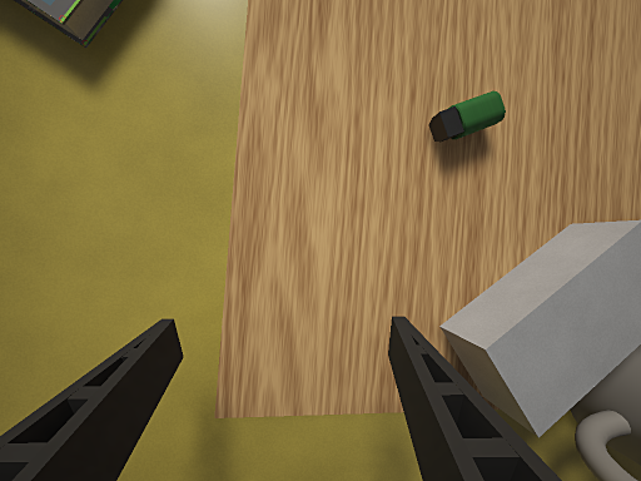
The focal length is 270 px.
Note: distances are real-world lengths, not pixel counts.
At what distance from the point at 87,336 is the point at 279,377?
0.081 meters

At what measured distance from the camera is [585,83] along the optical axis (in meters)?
0.154

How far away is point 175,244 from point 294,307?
5.9cm

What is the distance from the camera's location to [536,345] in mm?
113

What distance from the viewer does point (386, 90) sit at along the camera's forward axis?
0.134 meters

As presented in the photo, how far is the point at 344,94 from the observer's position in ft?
0.428

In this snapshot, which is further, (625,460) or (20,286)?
(625,460)

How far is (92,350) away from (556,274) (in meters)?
0.202

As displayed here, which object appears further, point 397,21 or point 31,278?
point 397,21

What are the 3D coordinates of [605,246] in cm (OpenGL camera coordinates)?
(12.6, -0.2, -12.2)

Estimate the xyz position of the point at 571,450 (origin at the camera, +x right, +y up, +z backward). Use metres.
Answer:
(0.140, -0.117, -0.153)

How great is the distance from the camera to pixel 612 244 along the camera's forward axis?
0.120 m

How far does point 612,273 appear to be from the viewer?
0.120 m

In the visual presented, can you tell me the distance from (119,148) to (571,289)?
0.651 ft

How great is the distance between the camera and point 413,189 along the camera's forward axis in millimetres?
136

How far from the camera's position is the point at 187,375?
0.389ft
